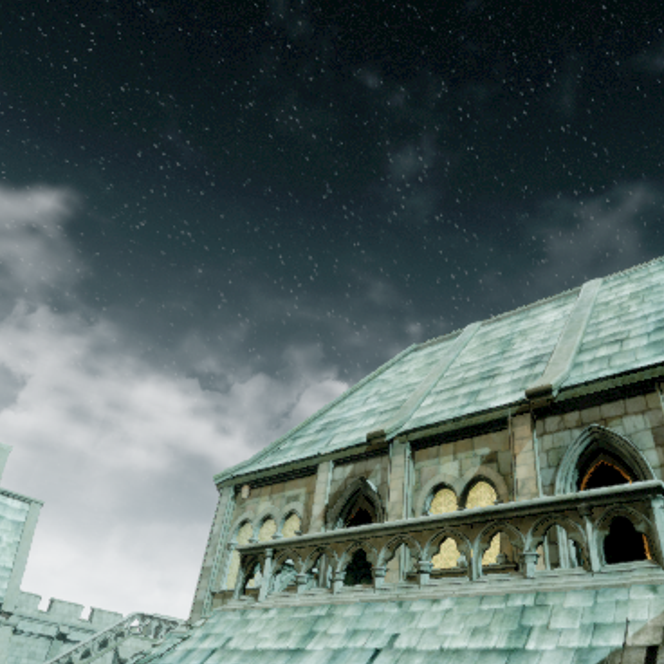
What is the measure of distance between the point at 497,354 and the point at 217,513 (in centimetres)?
990

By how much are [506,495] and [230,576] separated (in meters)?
9.14

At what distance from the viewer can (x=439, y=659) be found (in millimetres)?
8346

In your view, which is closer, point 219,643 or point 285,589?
point 219,643

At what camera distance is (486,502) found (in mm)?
26408

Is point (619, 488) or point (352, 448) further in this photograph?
point (352, 448)

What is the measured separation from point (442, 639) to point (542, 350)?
27.4 ft

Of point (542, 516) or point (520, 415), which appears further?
point (520, 415)

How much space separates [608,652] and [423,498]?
6892 mm

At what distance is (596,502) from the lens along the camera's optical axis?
857 centimetres

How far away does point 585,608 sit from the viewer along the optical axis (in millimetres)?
7752

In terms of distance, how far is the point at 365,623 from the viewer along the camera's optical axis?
10011 millimetres

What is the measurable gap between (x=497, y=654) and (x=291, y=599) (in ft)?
16.8

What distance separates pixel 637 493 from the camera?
26.8ft

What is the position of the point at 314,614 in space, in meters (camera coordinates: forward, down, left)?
(11.02, 4.93, 0.24)

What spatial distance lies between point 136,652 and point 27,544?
10.1 m

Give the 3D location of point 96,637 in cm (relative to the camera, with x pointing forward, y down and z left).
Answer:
(3995, 1881, 1451)

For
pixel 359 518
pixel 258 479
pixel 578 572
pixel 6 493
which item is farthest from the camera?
pixel 6 493

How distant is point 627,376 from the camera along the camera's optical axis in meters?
11.2

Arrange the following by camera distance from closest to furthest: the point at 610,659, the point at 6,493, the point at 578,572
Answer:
the point at 610,659 → the point at 578,572 → the point at 6,493

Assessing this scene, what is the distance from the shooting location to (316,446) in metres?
18.2

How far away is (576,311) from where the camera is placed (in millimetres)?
15973

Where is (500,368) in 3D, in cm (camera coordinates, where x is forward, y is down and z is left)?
(1539, 93, -456)
